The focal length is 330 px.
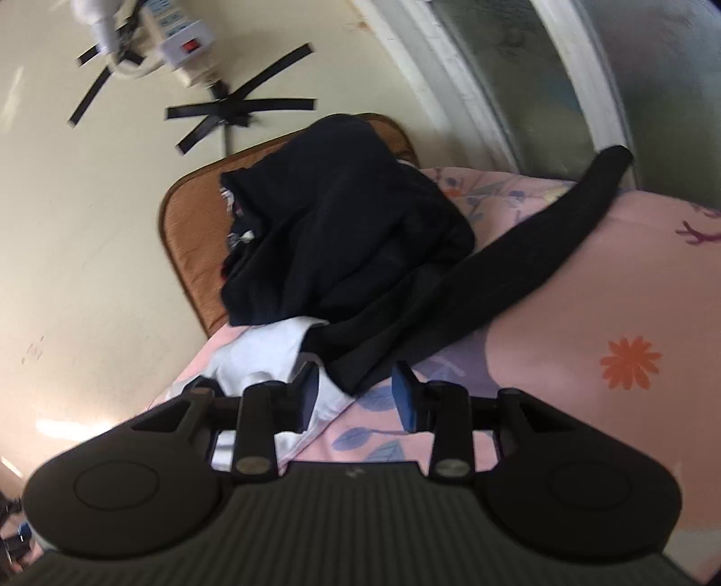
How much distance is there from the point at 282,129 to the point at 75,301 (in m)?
0.424

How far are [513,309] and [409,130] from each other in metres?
0.422

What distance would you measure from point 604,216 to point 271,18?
0.505 meters

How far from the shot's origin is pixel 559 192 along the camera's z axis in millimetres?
213

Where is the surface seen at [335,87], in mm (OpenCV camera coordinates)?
(-24, -302, 445)

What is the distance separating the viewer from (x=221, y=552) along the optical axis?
33 mm

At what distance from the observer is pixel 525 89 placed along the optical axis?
36.1 centimetres

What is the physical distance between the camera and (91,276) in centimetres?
40.2

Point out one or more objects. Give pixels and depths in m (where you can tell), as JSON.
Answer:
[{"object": "white garment", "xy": [266, 351]}, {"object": "power strip", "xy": [180, 45], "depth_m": 0.301}, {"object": "pink sheet", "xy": [586, 382], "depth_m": 0.113}, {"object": "long black garment", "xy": [472, 279]}, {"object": "brown cushion", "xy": [189, 235], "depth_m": 0.432}]

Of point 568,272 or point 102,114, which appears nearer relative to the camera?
point 568,272

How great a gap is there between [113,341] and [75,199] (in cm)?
23.4

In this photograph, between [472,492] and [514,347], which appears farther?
[514,347]

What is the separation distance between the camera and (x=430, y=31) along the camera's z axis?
404mm

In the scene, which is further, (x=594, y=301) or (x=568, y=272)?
(x=568, y=272)

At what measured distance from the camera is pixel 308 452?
7.08 inches

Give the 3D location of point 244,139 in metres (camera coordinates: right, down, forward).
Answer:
(-0.150, -0.207, 0.426)

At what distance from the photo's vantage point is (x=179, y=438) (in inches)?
2.33

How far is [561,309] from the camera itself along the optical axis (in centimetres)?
14.8
